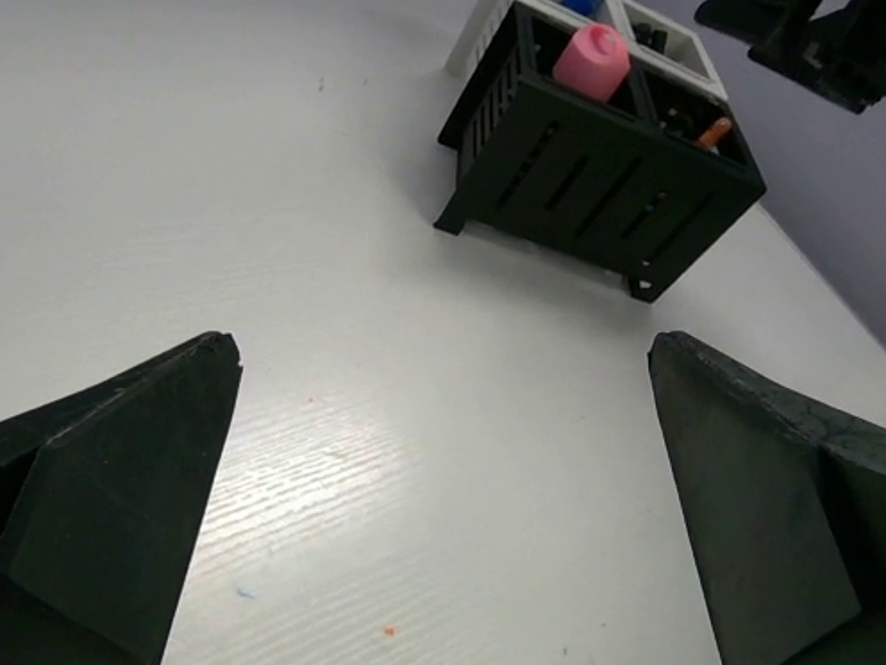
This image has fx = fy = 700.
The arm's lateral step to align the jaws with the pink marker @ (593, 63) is 8.3 cm right.
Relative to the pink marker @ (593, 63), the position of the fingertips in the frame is lower.
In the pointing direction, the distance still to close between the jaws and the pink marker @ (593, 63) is 28.7 cm.
